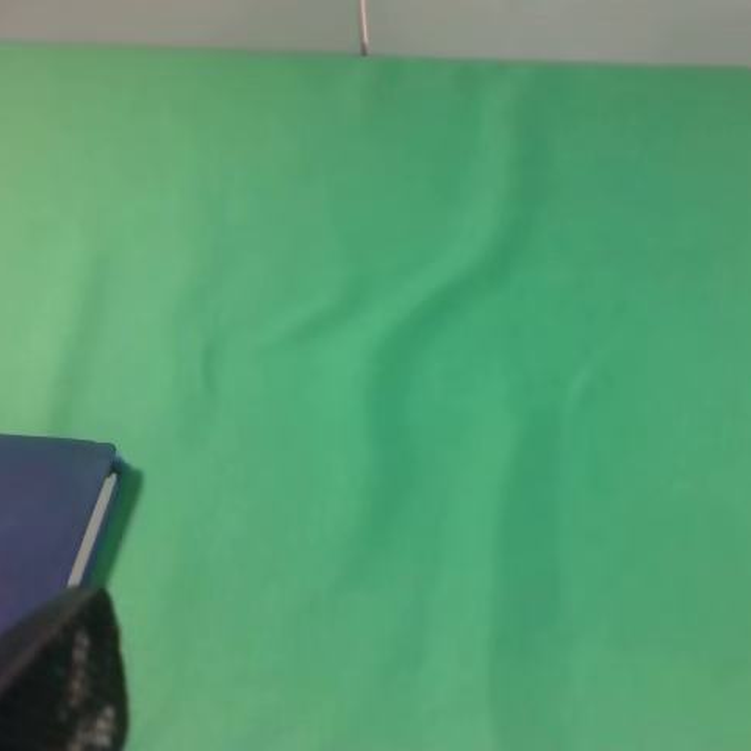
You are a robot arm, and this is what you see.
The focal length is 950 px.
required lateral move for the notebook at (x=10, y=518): left
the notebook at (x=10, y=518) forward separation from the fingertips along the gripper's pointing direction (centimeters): 25.7
